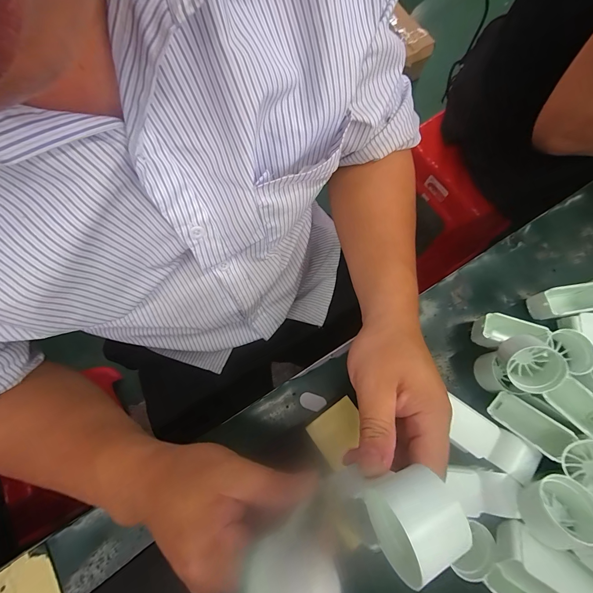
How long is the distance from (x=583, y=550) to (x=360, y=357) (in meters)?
0.20

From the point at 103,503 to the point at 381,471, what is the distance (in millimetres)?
198

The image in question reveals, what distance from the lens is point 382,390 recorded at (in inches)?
7.80

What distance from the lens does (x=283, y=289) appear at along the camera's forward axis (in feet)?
1.19

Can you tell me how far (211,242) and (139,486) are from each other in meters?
0.18

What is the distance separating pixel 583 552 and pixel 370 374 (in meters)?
0.19

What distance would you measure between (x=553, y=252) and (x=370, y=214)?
0.733ft

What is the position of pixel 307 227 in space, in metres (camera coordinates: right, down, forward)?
(0.012, -0.079, 0.344)

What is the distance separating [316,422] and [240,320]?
13.4cm

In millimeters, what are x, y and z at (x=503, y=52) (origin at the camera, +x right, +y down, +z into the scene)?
(341, -402, 496)

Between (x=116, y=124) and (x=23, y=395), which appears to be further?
(x=23, y=395)

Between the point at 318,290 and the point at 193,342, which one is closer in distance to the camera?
the point at 193,342

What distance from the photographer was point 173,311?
29.6 cm

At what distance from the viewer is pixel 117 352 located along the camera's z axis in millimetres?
515

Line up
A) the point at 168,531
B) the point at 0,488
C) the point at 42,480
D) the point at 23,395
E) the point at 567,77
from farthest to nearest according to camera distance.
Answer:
the point at 0,488 → the point at 567,77 → the point at 23,395 → the point at 42,480 → the point at 168,531

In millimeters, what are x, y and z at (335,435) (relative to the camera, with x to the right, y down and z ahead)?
(36, 129, 278)

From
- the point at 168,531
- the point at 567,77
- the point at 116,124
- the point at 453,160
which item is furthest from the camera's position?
the point at 453,160

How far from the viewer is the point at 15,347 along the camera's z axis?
262mm

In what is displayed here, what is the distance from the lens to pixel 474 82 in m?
0.58

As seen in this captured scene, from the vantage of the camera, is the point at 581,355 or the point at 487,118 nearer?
the point at 581,355

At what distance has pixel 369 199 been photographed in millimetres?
294

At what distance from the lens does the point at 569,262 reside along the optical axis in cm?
33.2

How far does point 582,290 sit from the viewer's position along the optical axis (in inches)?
12.04
